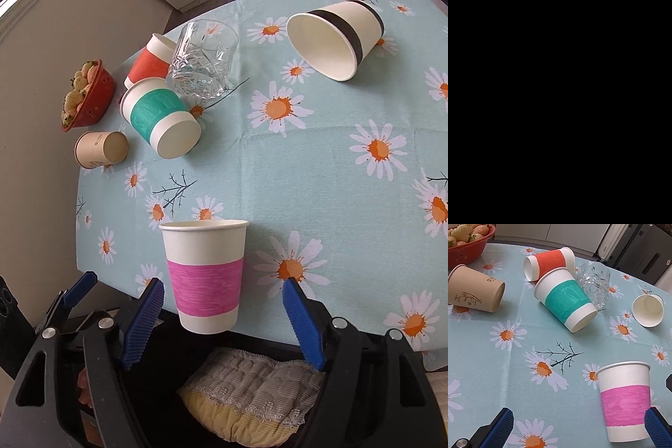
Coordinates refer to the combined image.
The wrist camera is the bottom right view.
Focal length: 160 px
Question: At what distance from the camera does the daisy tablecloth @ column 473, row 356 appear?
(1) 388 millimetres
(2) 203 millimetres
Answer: 2

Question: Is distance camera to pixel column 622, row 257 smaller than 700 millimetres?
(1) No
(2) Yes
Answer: 1

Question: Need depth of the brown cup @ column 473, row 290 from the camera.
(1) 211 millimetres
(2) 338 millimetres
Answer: 1

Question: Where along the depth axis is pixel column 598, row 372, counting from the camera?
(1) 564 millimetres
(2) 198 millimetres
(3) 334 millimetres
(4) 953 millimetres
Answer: 2

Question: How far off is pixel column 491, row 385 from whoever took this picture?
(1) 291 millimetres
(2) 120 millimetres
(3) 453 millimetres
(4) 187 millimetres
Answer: 4

